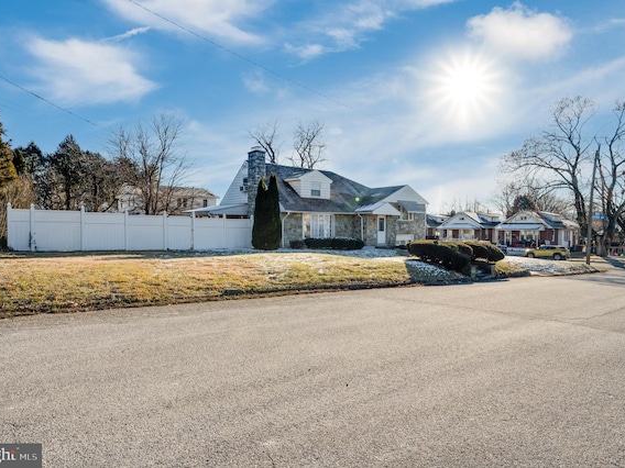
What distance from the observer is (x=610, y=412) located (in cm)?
370

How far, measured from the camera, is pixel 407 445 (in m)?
3.07

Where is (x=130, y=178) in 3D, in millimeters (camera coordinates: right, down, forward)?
(-14568, -4445, 33509)

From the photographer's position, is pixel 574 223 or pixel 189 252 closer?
pixel 189 252

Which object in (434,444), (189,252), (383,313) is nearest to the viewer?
(434,444)

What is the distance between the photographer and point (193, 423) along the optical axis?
338 cm

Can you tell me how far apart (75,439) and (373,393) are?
2.54m

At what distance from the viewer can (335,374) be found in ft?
15.1

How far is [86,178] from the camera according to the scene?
34562mm

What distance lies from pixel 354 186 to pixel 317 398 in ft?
99.7

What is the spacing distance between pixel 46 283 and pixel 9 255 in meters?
8.38

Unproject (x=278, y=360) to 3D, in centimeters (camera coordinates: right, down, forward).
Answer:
(-41, 155, 507)

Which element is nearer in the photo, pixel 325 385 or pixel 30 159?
pixel 325 385

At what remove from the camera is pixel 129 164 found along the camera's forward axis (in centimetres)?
3294

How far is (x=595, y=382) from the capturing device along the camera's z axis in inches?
175

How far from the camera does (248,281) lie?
11.3 meters

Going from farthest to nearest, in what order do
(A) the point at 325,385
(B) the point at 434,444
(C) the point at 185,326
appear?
(C) the point at 185,326 > (A) the point at 325,385 > (B) the point at 434,444

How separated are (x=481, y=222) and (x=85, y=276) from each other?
54873mm

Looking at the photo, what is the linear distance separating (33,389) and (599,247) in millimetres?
47364

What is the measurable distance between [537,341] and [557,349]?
0.47 m

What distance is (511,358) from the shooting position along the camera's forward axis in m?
5.29

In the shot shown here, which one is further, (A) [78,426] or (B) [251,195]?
(B) [251,195]

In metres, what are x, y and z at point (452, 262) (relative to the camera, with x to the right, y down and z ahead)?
(5.66, 1.13, 16.72)
